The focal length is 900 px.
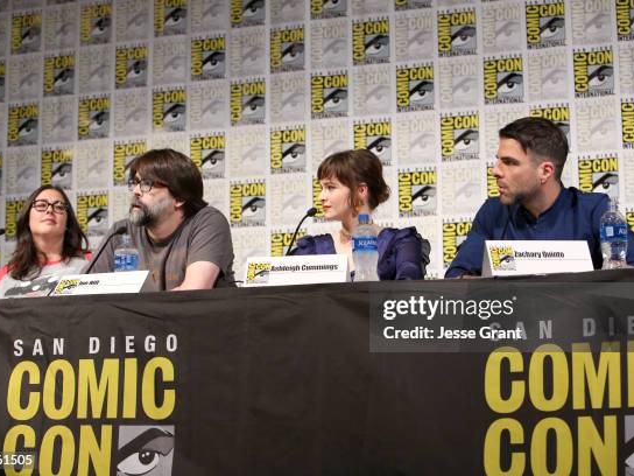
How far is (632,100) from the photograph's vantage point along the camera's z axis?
4313 mm

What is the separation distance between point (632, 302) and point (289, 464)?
2.76 ft

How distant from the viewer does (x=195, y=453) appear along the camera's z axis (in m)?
2.15

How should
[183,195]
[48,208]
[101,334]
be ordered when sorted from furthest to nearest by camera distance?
[48,208] > [183,195] > [101,334]

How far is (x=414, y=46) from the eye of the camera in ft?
15.2

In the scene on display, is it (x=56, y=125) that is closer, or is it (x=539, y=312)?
(x=539, y=312)

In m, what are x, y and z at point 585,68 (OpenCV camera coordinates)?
(1.30, -0.82, 4.38)

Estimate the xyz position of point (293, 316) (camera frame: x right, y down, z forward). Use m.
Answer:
(-0.06, 0.19, 2.14)

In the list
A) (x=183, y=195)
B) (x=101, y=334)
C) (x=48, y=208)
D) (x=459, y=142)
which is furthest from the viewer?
(x=459, y=142)

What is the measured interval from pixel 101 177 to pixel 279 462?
3279 mm

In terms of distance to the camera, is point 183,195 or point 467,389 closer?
point 467,389

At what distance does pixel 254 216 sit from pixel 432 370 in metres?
2.83

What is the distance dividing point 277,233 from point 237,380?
2576 mm

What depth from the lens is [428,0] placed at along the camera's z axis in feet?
15.3

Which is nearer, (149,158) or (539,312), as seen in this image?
(539,312)

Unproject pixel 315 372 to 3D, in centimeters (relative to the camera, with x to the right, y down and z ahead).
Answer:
(0, 31, 209)

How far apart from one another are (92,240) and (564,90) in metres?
2.63

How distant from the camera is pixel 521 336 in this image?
6.50 ft

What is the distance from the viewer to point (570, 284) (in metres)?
1.99

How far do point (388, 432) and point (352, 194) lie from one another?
59.7 inches

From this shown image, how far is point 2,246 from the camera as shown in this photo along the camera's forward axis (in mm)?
5126

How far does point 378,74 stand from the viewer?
4672 mm

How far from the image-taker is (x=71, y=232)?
153 inches
